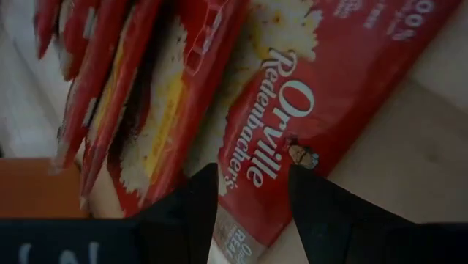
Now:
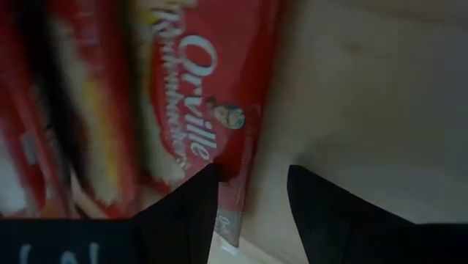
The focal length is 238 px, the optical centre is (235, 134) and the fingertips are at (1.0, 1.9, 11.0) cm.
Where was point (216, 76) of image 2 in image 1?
[305, 121]
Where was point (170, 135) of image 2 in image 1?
[231, 152]
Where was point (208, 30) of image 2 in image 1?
[315, 83]
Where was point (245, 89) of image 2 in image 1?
[326, 141]
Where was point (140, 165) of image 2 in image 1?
[181, 167]
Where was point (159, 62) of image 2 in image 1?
[256, 90]
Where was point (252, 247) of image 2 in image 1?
out of view
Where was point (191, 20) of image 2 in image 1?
[302, 70]
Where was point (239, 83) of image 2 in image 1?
[324, 134]
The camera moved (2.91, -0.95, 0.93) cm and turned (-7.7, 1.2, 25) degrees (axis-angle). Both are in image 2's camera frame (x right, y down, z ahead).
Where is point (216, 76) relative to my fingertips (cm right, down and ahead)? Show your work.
Same point in image 1: (305, 121)
Lens distortion: small
Corrected for the turn = (305, 121) rotated by (7.7, -1.2, -25) degrees = (282, 62)
Shift in x = 282 - 216 = 66 px
Pixels from centre = 282 - 235 = 47 px
Depth = (focal length * move right - pixels from centre * move ahead) / shift = (238 * 2.91 - 47 * 0.93) / 66 = (692.58 - 43.71) / 66 = 648.87 / 66 = 9.8 cm
Right of the camera = (x - centre x) * depth / focal length = (216 - 235) * 9.8 / 238 = -0.8 cm
Down from the camera = (y - centre y) * depth / focal length = (76 - 134) * 9.8 / 238 = -2.4 cm
Offset = (right, down, depth) - fingertips = (-0.8, -2.4, 9.8) - (1.0, 1.9, 11.0) = (-1.8, -4.3, -1.2) cm
Would the fingertips close on that exact spot? no
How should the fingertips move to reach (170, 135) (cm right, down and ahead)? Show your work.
Same point in image 1: (231, 152)
Lens distortion: small
Corrected for the turn = (231, 152) rotated by (7.7, -1.2, -25) degrees = (227, 122)
Shift in x = 227 - 170 = 57 px
Pixels from centre = 227 - 235 = -8 px
Depth = (focal length * move right - pixels from centre * move ahead) / shift = (238 * 2.91 - (-8) * 0.93) / 57 = (692.58 - (-7.44)) / 57 = 700.02 / 57 = 12.3 cm
Right of the camera = (x - centre x) * depth / focal length = (170 - 235) * 12.3 / 238 = -3.4 cm
Down from the camera = (y - centre y) * depth / focal length = (135 - 134) * 12.3 / 238 = 0.1 cm
Offset = (right, down, depth) - fingertips = (-3.4, 0.1, 12.3) - (1.0, 1.9, 11.0) = (-4.4, -1.8, 1.3) cm
Would the fingertips close on that exact spot? no
